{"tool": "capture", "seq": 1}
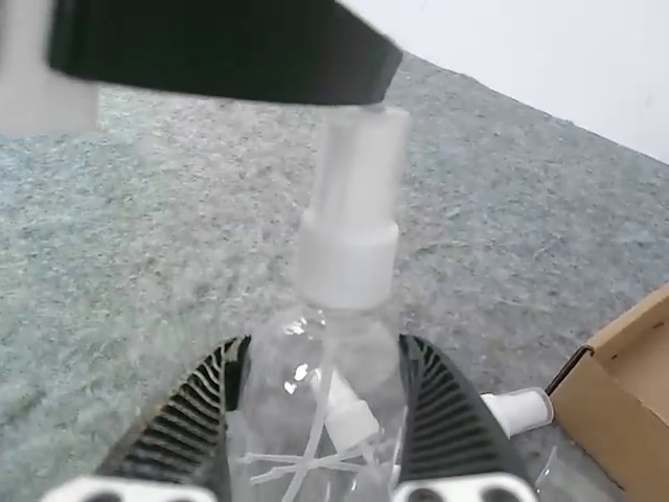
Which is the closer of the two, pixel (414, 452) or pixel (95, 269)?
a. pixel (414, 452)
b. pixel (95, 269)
a

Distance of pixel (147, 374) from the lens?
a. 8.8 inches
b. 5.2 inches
a

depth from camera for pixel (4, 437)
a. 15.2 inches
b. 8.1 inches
b

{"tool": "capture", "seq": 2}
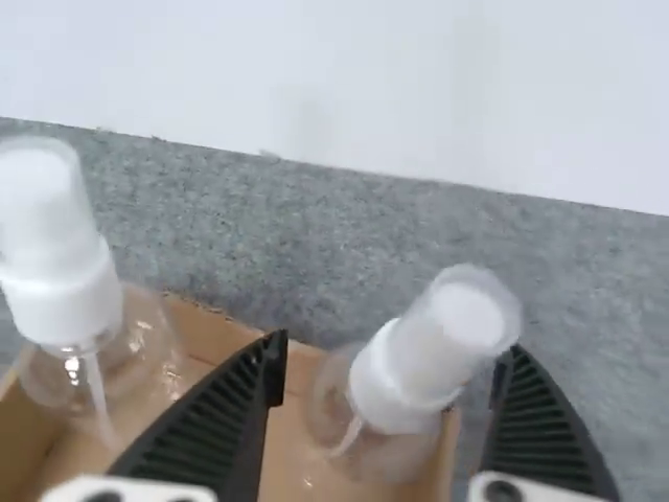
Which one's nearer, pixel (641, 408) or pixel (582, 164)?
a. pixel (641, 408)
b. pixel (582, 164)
a

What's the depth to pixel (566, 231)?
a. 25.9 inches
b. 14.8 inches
b

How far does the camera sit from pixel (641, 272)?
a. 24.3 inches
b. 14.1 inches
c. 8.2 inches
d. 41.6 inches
b

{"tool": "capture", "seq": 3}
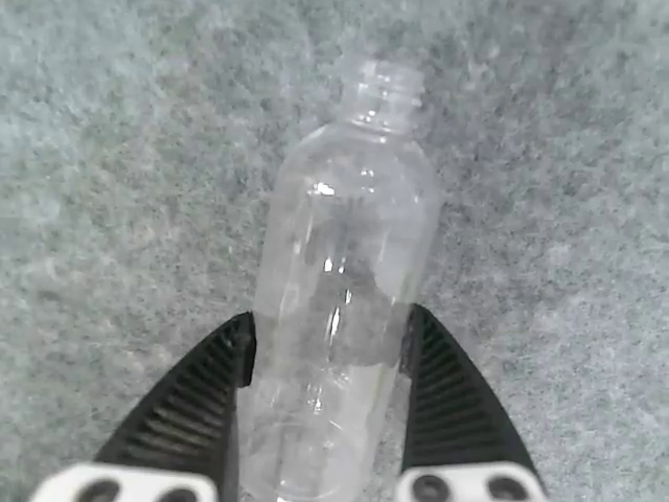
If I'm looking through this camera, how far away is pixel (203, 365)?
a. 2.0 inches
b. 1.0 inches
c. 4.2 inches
c

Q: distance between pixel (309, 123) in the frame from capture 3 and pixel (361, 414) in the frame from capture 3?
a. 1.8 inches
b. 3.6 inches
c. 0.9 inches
b

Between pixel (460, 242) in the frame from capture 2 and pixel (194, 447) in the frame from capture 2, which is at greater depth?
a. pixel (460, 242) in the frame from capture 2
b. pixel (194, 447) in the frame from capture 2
a

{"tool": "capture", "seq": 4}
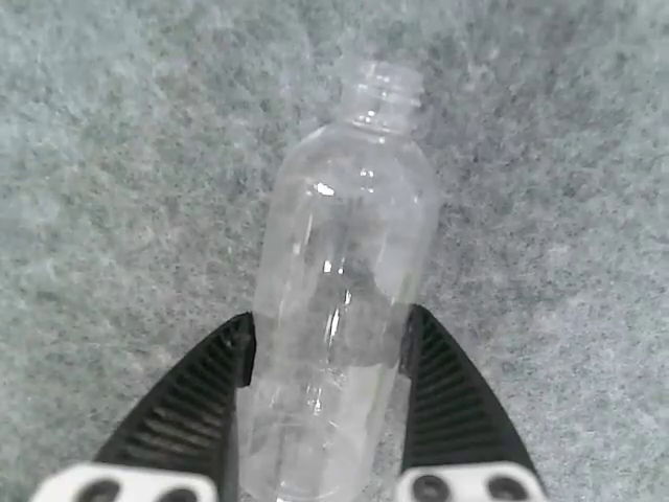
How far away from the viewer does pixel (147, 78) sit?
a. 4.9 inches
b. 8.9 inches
a

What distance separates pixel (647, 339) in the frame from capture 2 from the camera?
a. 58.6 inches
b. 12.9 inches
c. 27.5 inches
b

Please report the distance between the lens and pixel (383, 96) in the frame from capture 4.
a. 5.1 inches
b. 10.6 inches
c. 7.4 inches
a

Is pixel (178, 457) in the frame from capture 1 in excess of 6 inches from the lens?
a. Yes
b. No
b

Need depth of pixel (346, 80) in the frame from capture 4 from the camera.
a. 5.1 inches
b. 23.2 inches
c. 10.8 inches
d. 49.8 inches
a

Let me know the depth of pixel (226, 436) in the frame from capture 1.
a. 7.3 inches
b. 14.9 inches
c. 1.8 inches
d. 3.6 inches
d

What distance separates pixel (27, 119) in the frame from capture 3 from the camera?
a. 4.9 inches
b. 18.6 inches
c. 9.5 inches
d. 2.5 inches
a

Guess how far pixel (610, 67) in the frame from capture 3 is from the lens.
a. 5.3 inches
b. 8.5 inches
a

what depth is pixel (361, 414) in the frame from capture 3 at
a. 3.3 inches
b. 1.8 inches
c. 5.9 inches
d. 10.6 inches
c

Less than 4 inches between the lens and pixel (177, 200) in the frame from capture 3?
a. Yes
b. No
b

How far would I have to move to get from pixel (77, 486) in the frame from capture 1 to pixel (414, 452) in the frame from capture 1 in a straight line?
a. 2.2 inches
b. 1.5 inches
a

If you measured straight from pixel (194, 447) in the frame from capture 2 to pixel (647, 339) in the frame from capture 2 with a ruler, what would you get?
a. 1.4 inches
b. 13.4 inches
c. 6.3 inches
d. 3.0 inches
b

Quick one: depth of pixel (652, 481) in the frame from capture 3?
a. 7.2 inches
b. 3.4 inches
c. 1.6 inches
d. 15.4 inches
a

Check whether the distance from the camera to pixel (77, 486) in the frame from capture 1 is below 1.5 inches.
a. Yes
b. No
b

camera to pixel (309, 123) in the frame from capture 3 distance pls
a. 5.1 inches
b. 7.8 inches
a

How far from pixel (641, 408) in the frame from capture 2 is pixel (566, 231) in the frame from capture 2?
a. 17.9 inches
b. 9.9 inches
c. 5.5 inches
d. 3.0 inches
c

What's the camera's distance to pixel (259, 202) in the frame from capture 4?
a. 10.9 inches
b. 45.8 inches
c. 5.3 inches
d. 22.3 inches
c

